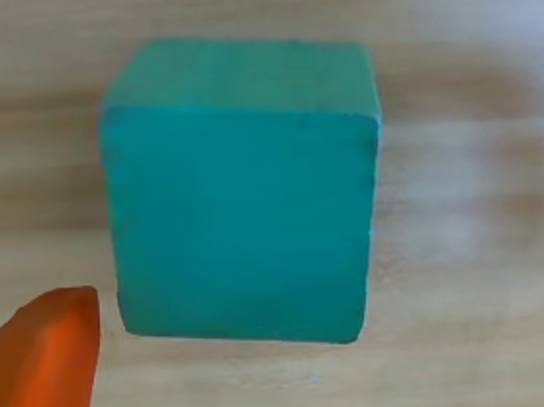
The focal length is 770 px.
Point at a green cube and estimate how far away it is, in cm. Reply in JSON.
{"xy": [239, 188], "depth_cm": 11.5}
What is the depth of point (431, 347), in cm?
17.8
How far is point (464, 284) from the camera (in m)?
0.169
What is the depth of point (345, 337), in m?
0.128
